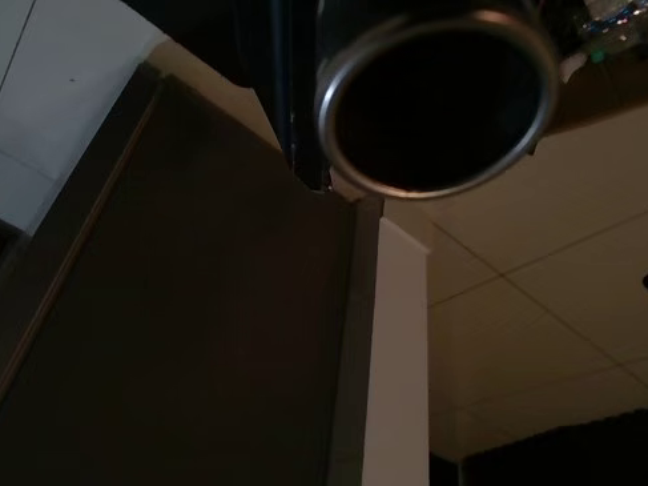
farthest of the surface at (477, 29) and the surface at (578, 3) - the surface at (578, 3)
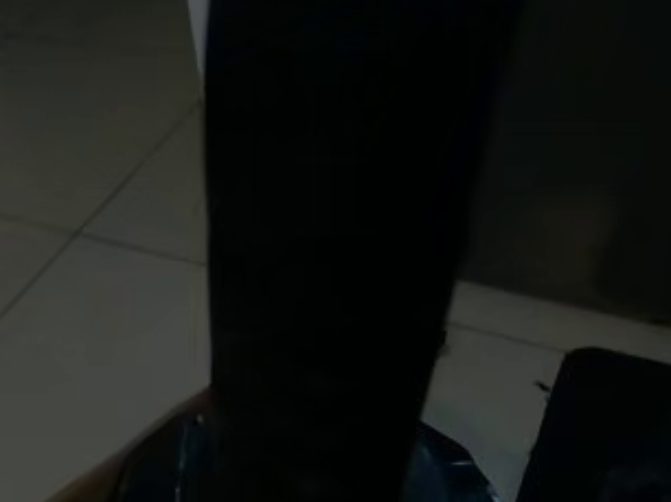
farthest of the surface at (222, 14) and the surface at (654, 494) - the surface at (654, 494)
